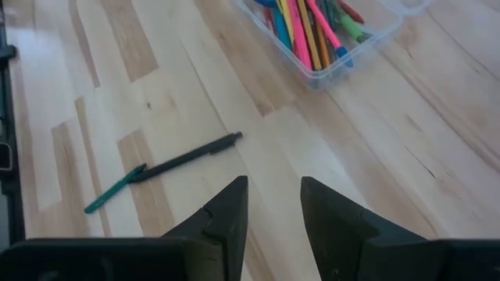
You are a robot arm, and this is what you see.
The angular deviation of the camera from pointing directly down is 24°.
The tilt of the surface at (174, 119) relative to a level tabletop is 0°.
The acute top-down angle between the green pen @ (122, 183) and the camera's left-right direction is 39°.
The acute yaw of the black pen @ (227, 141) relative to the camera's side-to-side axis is 20°.
